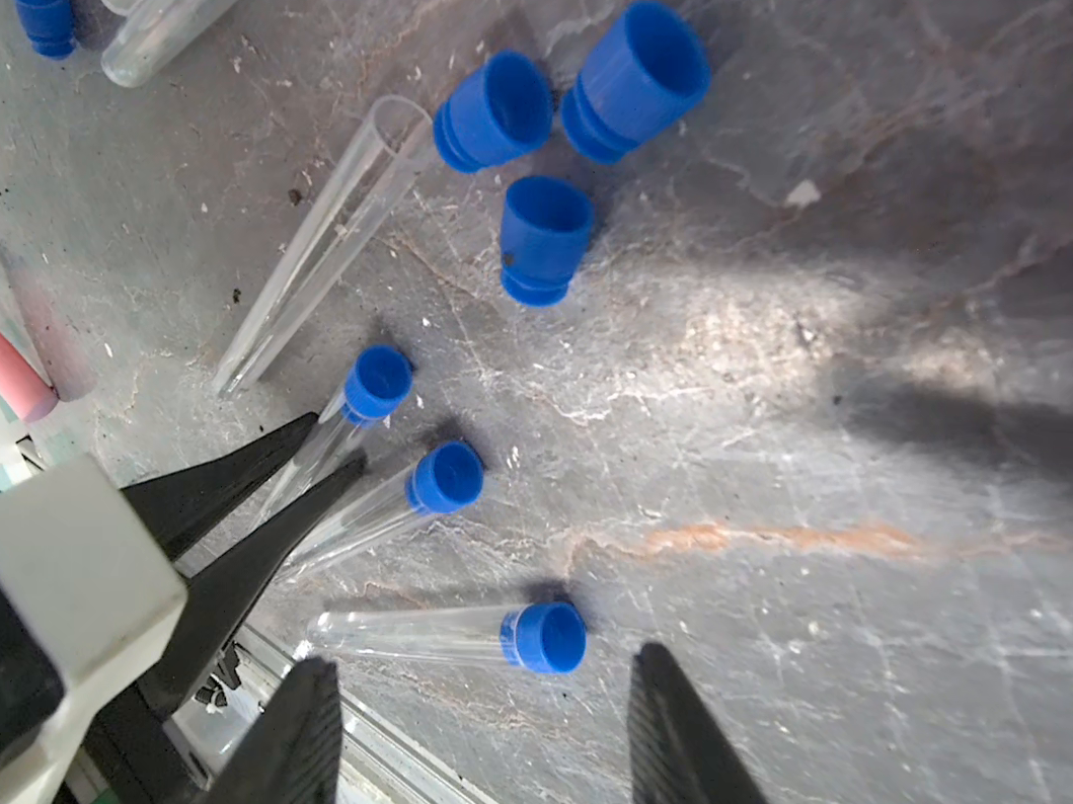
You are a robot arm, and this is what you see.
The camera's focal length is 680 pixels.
[request] How far are the test tube at (386, 155) and the blue stopper at (643, 75) from each other (millimetres)? No need to be exact. Number only.
[reply] 76
[request] Give your best guess for how wide the blue stopper at (643, 75) is. Answer in millimetres. No need to be exact. Number only.
[reply] 15
[request] Who is nearer to the camera, the blue stopper at (643, 75) or the test tube at (386, 155)?
[reply] blue stopper
